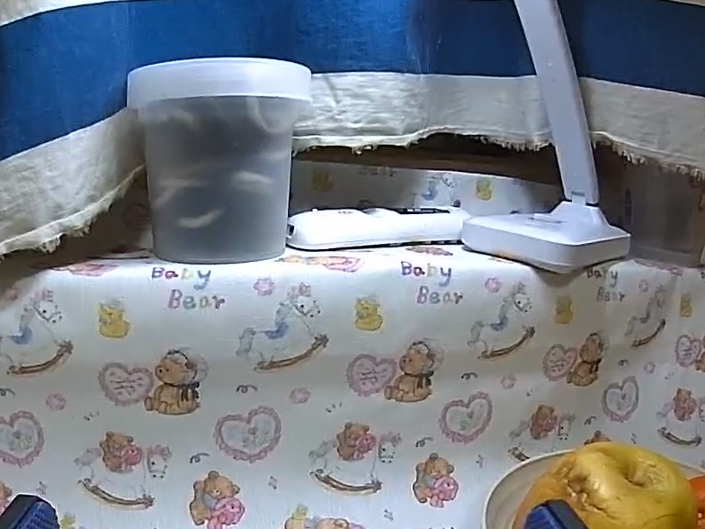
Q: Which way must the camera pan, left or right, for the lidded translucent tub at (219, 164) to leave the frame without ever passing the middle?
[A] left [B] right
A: [B]
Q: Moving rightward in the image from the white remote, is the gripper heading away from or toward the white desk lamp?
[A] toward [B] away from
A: [A]
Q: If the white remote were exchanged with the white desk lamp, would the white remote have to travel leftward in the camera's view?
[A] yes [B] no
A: [B]
